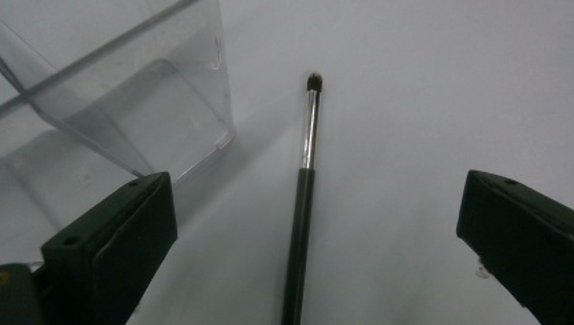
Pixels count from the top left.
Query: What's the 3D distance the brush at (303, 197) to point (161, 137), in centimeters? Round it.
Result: 7 cm.
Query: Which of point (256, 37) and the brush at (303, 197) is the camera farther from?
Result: Point (256, 37).
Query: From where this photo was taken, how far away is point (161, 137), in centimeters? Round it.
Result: 13 cm.
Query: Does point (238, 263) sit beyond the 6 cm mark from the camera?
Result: Yes.
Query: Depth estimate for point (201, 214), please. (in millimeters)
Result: 131 mm.
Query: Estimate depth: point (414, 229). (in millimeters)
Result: 142 mm.
